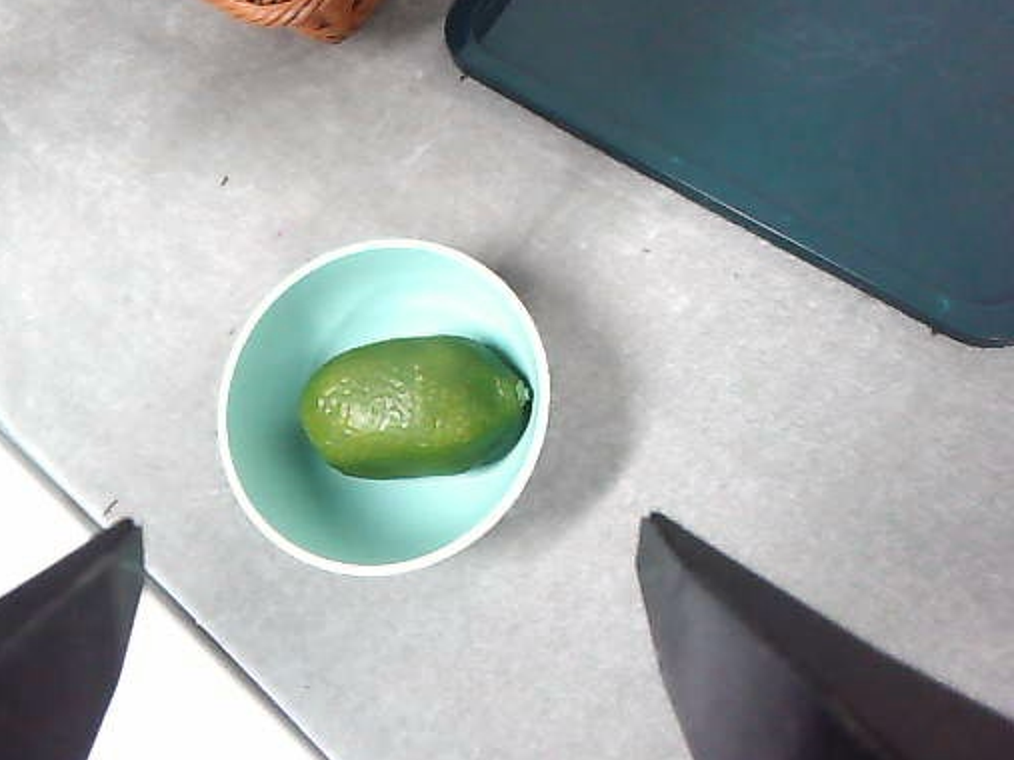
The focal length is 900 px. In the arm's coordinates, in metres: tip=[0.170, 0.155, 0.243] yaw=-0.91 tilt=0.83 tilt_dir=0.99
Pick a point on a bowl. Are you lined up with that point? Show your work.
Bowl: at (285, 353)
Where the gripper would land if lowered vertically: (595, 652)
Gap right in the picture ≈ -0.107 m
Gap up in the picture ≈ 0.108 m
Picture right, in the arm's axes = (cos(yaw), sin(yaw)) = (cos(-0.91), sin(-0.91)) = (0.614, -0.790)
Picture up, in the arm's axes = (-sin(yaw), cos(yaw)) = (0.790, 0.614)
Move = gap right * picture right + gap up * picture up = -0.107 * (0.614, -0.790) + 0.108 * (0.790, 0.614) = (0.020, 0.151) m
New position = tip + move = (0.170, 0.155) + (0.020, 0.151) = (0.190, 0.306) m
Length of the move = sqrt(0.020^2 + 0.151^2) = 0.152 m
Lined up (within 0.02 m)? 0.152 >= 0.02, so no
